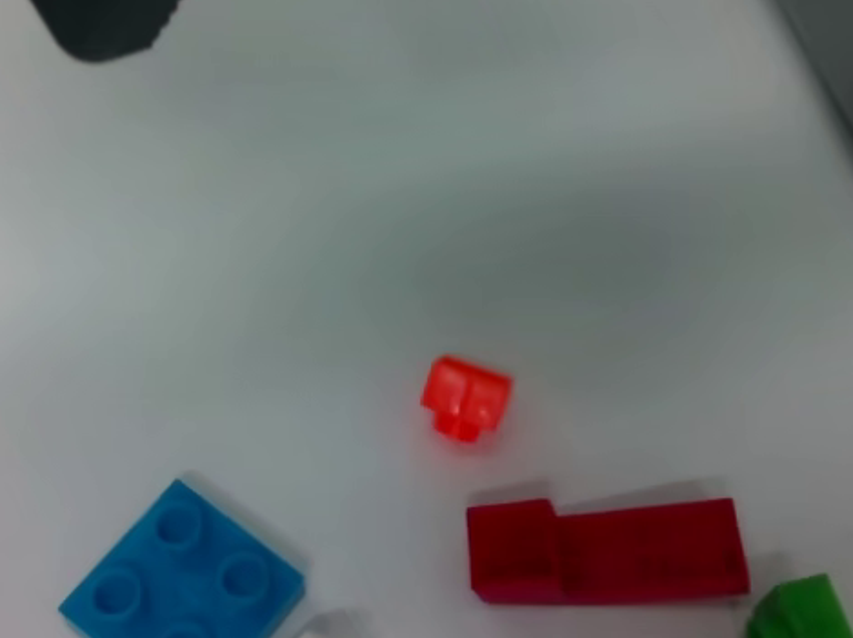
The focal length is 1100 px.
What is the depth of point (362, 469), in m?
0.22
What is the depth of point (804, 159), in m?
0.26
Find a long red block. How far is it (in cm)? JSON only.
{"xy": [673, 551], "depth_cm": 20.0}
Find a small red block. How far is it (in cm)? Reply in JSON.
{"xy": [468, 397], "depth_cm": 21.5}
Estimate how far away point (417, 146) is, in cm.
26.2
